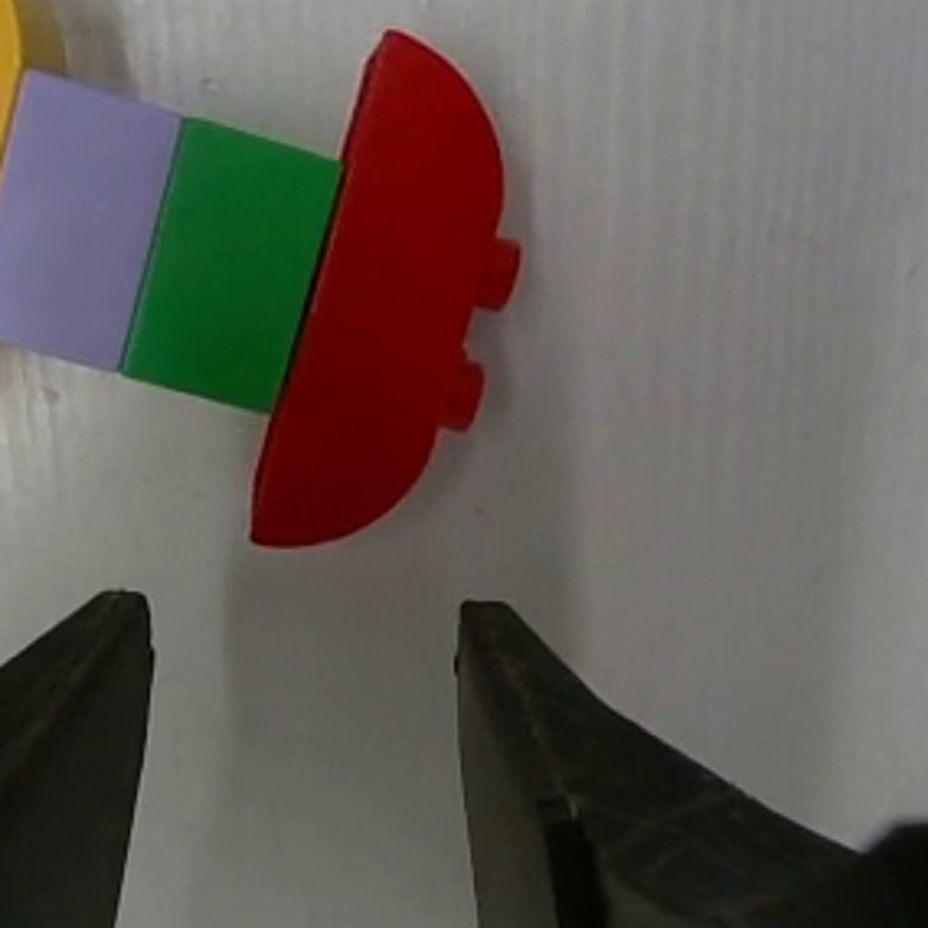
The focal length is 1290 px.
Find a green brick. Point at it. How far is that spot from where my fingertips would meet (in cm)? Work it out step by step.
Where the fingertips would meet: pixel (298, 631), depth ≈ 14.9 cm
Green brick: pixel (249, 197), depth ≈ 15.1 cm
Ahead = object depth - fingertip depth = 15.1 - 14.9 = 0.2 cm
Right of the fingertips ≈ -0.6 cm
Down from the fingertips ≈ -5.1 cm
Straight-line distance = sqrt(ahead^2 + right^2 + down^2) = sqrt(0.2^2 + (-0.6)^2 + (-5.1)^2) = 5.1 cm
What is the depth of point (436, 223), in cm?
15.4
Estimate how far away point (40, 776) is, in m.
0.106
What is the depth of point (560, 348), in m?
0.189
